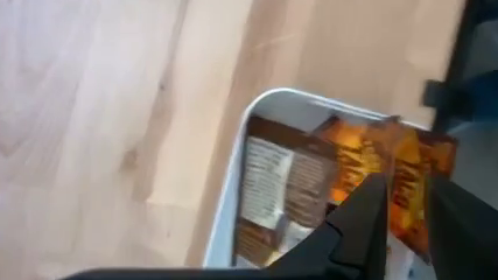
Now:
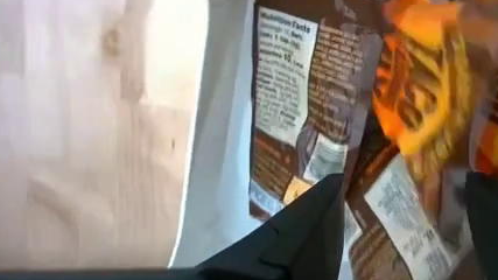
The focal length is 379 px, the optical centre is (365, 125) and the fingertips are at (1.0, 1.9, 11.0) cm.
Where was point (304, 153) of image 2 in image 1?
[281, 234]
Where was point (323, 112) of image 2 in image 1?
[296, 207]
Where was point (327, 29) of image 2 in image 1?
[300, 156]
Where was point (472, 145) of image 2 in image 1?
[389, 220]
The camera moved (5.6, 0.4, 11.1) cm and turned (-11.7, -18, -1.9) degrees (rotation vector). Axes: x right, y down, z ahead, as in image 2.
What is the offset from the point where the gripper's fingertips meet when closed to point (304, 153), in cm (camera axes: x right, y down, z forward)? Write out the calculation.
Match in image 1: (281, 234)
Lens distortion: small
Corrected for the turn = (281, 234) rotated by (11.7, 18, 1.9) degrees = (401, 151)
Disparity in x = 401 - 304 = 97 px
Pixels from centre = 401 - 365 = 36 px
Depth = (focal length × move right - pixels from centre × move ahead) / disparity = (379 × 5.6 - 36 × 11.1) / 97 = (2122.4 - 399.6) / 97 = 1722.8 / 97 = 17.8 cm
Right of the camera = (x - centre x) × depth / focal length = (304 - 365) × 17.8 / 379 = -2.9 cm
Down from the camera = (y - centre y) × depth / focal length = (153 - 125) × 17.8 / 379 = 1.3 cm
From the fingertips = (right, down, depth) - fingertips = (-2.9, 1.3, 17.8) - (1.0, 1.9, 11.0) = (-3.9, -0.6, 6.8) cm
Between the fingers? no
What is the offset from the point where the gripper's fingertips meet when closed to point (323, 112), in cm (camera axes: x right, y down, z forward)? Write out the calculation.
Match in image 1: (296, 207)
Lens distortion: small
Corrected for the turn = (296, 207) rotated by (11.7, 18, 1.9) degrees = (415, 127)
Disparity in x = 415 - 323 = 92 px
Pixels from centre = 415 - 365 = 50 px
Depth = (focal length × move right - pixels from centre × move ahead) / disparity = (379 × 5.6 - 50 × 11.1) / 92 = (2122.4 - 555) / 92 = 1567.4 / 92 = 17.0 cm
Right of the camera = (x - centre x) × depth / focal length = (323 - 365) × 17.0 / 379 = -1.9 cm
Down from the camera = (y - centre y) × depth / focal length = (112 - 125) × 17.0 / 379 = -0.6 cm
From the fingertips = (right, down, depth) - fingertips = (-1.9, -0.6, 17.0) - (1.0, 1.9, 11.0) = (-2.9, -2.5, 6.0) cm
Between the fingers? no
